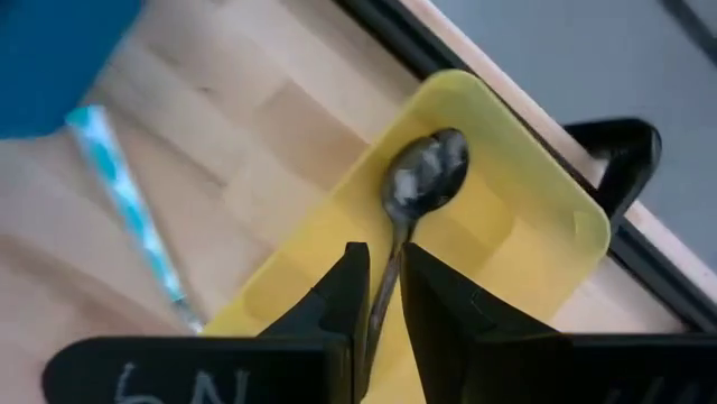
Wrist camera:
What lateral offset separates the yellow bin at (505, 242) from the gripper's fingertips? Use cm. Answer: Estimate: 9.0 cm right.
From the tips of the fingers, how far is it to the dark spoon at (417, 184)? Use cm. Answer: About 11.0 cm from the dark spoon at (417, 184).
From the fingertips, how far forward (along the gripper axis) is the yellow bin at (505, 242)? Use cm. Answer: 12.4 cm or so.
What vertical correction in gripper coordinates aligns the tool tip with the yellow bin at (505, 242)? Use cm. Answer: It's 5.9 cm down in the gripper's frame.
